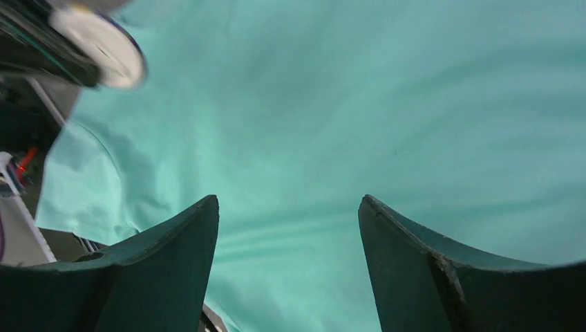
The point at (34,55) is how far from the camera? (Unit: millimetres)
I'd estimate 139 mm.
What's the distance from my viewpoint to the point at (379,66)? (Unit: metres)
Depth: 0.256 m.
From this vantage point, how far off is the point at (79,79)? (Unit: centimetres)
The camera is 14.9 cm from the point at (79,79).
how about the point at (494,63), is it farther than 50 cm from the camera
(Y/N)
N
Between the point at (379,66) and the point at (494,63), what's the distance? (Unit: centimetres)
Around 8.5 cm, point to point.
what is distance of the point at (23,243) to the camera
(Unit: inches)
Roughly 15.0 in from the viewpoint.
